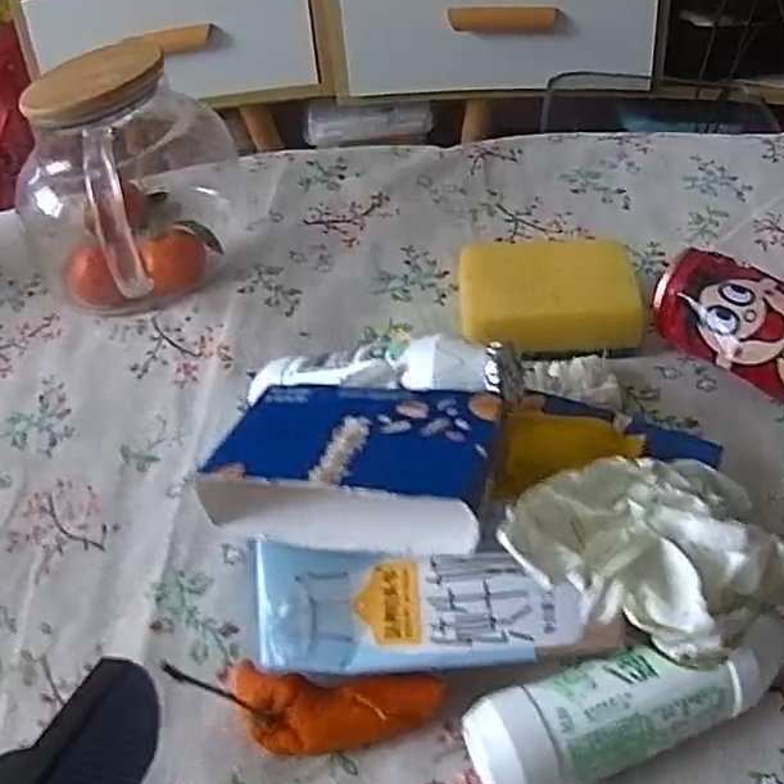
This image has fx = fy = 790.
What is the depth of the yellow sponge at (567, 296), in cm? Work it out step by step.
Actual size ≈ 9.1 cm
Endpoints: (458, 302), (650, 293)
Apparent size = sqrt((650 - 458)^2 + (302 - 293)^2) = 192 px
Depth = focal length * actual size / apparent size = 790 * 9.1 / 192 = 37.4 cm
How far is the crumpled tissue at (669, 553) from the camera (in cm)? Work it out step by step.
Actual size ≈ 7.1 cm
Endpoints: (556, 474), (758, 616)
Apparent size = sqrt((758 - 556)^2 + (616 - 474)^2) = 247 px
Depth = focal length * actual size / apparent size = 790 * 7.1 / 247 = 22.7 cm
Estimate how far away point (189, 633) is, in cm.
27.8
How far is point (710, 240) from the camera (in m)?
0.45
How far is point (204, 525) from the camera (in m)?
0.31
